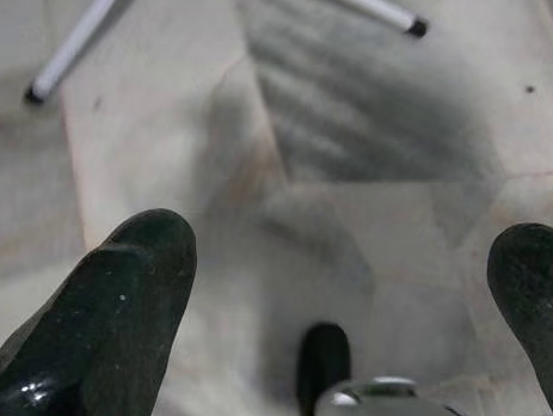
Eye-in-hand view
Looking at this photo, what's the depth of the stained floor at pixel (342, 127)? Answer: About 715 millimeters.
how far away is point (475, 389) from point (8, 297) Answer: About 636 millimeters.
What's the camera depth reading for point (8, 297)? Answer: About 683 millimeters.
Looking at this photo, what's the depth of point (281, 201)? Answer: About 694 millimeters.
Nearer to camera: point (124, 364), or point (475, 389)? Answer: Point (124, 364).
Range to point (155, 50)? Answer: About 750 millimeters.
